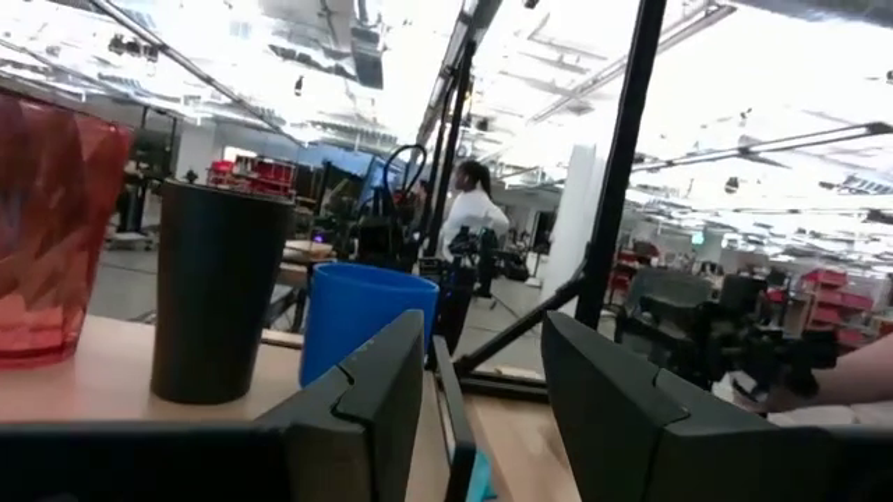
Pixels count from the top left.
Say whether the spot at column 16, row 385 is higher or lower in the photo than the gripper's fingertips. lower
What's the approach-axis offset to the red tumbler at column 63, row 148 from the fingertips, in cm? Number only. 16.8
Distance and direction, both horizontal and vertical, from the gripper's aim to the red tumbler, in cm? 23.6 left; 2.5 up
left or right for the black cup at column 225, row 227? left
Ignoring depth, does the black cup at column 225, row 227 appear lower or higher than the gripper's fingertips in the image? higher
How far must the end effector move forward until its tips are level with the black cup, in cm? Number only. 15.0
